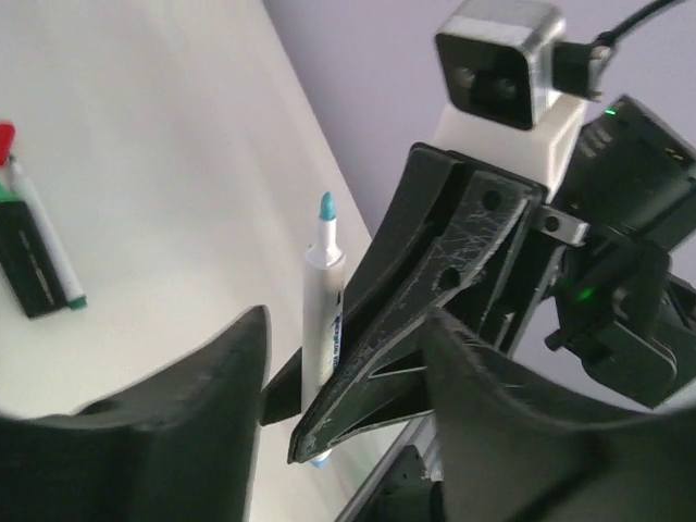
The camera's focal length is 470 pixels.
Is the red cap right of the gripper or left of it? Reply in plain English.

The side of the gripper that the red cap is on is the left.

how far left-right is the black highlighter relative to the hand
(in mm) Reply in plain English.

To line the gripper up with the black highlighter, it needs to move 203 mm left.

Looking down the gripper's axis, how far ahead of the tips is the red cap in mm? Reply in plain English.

In the pointing direction, the distance still to close between the jaws and the red cap is 173 mm.

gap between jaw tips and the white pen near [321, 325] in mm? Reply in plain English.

Measured at the fingertips, my distance to the white pen near [321, 325] is 8 mm.

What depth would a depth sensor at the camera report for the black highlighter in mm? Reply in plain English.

The distance between the lens and the black highlighter is 277 mm.

